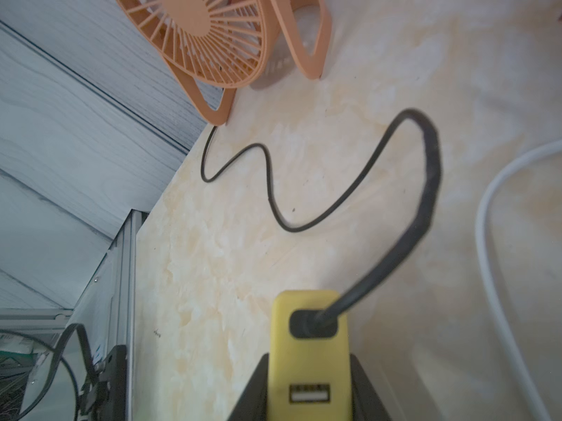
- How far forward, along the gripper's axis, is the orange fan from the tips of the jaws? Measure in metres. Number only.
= 0.166
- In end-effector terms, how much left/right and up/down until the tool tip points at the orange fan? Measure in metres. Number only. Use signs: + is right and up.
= -0.079, 0.125
